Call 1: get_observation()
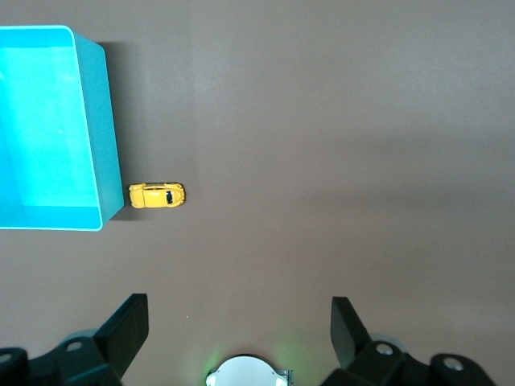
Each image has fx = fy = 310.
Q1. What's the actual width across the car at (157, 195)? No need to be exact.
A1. 5 cm

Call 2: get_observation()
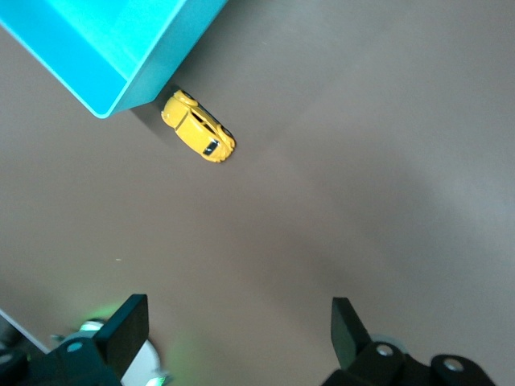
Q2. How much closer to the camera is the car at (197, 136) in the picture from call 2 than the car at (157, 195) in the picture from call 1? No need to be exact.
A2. 19 cm

